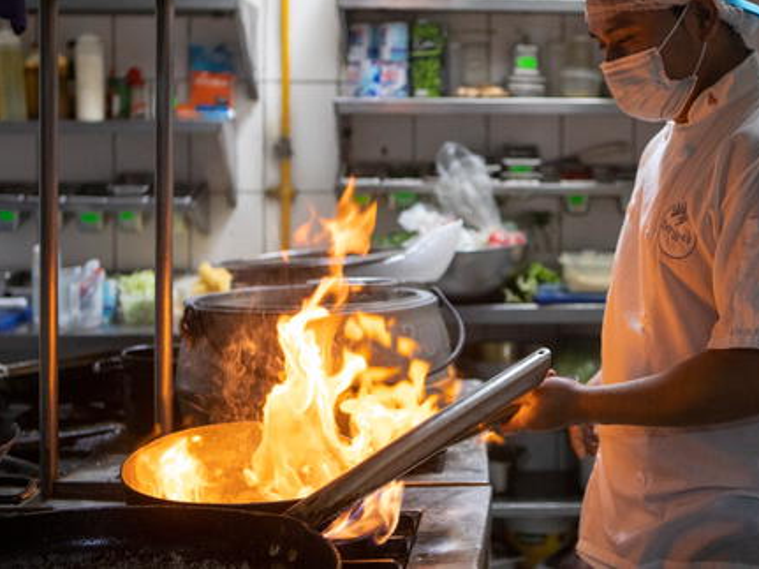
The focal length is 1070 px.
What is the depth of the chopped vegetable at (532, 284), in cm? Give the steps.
Edge pixels: (506, 301), (552, 268)
Physical size ≈ 21.1 cm
Apparent size = sqrt((552 - 506)^2 + (301 - 268)^2) = 57 px
Depth = focal length * physical size / apparent size = 1070 * 21.1 / 57 = 396.1 cm
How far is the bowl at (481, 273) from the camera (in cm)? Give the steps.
Edge pixels: (437, 282), (518, 269)
Physical size ≈ 28.2 cm
Apparent size = sqrt((518 - 437)^2 + (282 - 269)^2) = 82 px
Depth = focal length * physical size / apparent size = 1070 * 28.2 / 82 = 368.0 cm
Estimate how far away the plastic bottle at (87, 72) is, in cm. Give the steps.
Edge pixels: (88, 32), (91, 121)
Physical size ≈ 32.3 cm
Apparent size = sqrt((91 - 88)^2 + (121 - 32)^2) = 89 px
Depth = focal length * physical size / apparent size = 1070 * 32.3 / 89 = 388.3 cm
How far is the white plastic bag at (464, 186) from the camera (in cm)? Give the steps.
Edge pixels: (456, 142), (474, 229)
Physical size ≈ 33.2 cm
Apparent size = sqrt((474 - 456)^2 + (229 - 142)^2) = 89 px
Depth = focal length * physical size / apparent size = 1070 * 33.2 / 89 = 399.1 cm
